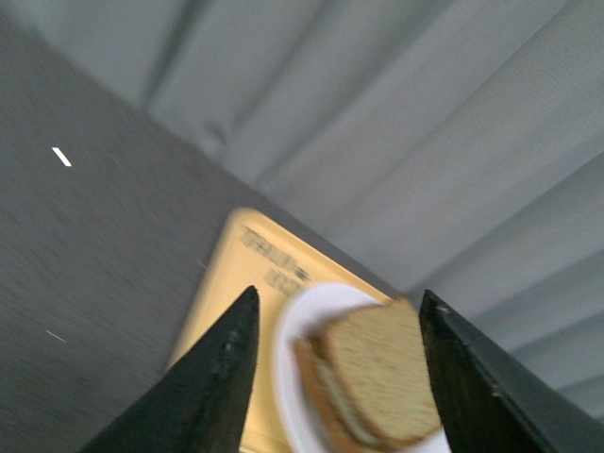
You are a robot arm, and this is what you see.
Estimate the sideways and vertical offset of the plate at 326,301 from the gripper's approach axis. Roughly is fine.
15 mm to the right / 168 mm down.

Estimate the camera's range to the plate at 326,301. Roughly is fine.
360 mm.

